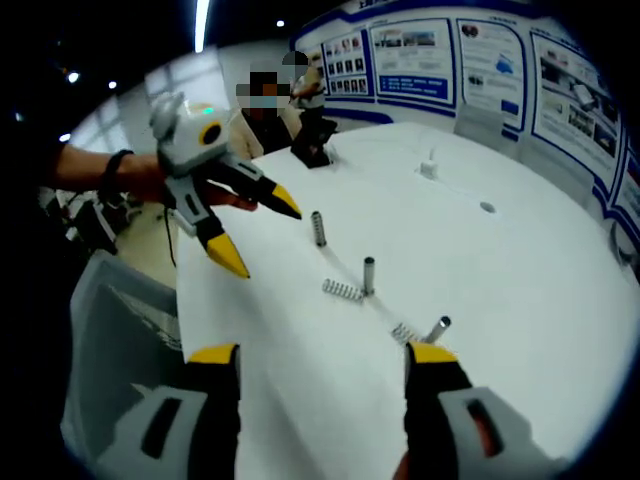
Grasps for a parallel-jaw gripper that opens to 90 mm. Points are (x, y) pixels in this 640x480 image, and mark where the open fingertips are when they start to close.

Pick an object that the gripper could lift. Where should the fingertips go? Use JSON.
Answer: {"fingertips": [[355, 268], [381, 291]]}

